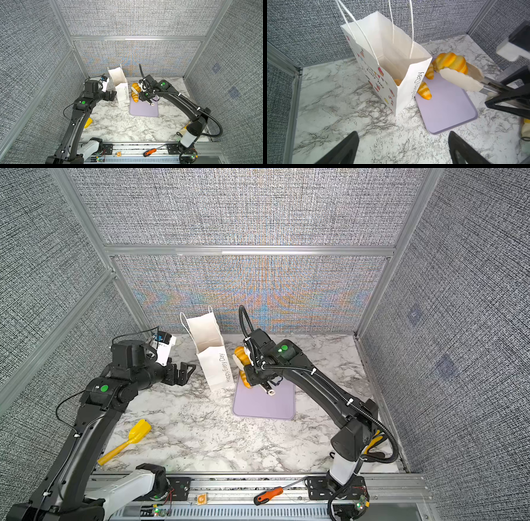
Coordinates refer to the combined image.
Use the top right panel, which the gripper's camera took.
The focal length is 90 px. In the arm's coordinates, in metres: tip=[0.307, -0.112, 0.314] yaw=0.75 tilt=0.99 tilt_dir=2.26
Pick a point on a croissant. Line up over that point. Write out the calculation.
Croissant: at (452, 62)
Going straight down, the gripper lands at: (393, 140)
Offset right in the picture ≈ 0.122 m
Offset up in the picture ≈ 0.144 m
Picture right, in the arm's axes = (cos(yaw), sin(yaw)) = (cos(0.75), sin(0.75)) = (0.732, 0.682)
Picture up, in the arm's axes = (-sin(yaw), cos(yaw)) = (-0.682, 0.732)
Move = offset right × picture right + offset up × picture up = 0.122 × (0.732, 0.682) + 0.144 × (-0.682, 0.732) = (-0.009, 0.189) m
Target = tip + move = (0.307, -0.112) + (-0.009, 0.189) = (0.298, 0.077) m
Length of the move = √((-0.009)² + 0.189²) = 0.189 m
Lined up to begin with (within 0.02 m)? 0.189 ≥ 0.02, so no
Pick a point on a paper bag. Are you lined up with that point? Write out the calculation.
Paper bag: at (387, 42)
Going straight down, the gripper lands at: (393, 140)
Offset right in the picture ≈ -0.036 m
Offset up in the picture ≈ 0.262 m
Picture right, in the arm's axes = (cos(yaw), sin(yaw)) = (cos(0.75), sin(0.75)) = (0.732, 0.682)
Picture up, in the arm's axes = (-sin(yaw), cos(yaw)) = (-0.682, 0.732)
Move = offset right × picture right + offset up × picture up = -0.036 × (0.732, 0.682) + 0.262 × (-0.682, 0.732) = (-0.205, 0.167) m
Target = tip + move = (0.307, -0.112) + (-0.205, 0.167) = (0.102, 0.055) m
Length of the move = √((-0.205)² + 0.167²) = 0.264 m
Lined up (within 0.02 m)? 0.264 ≥ 0.02, so no
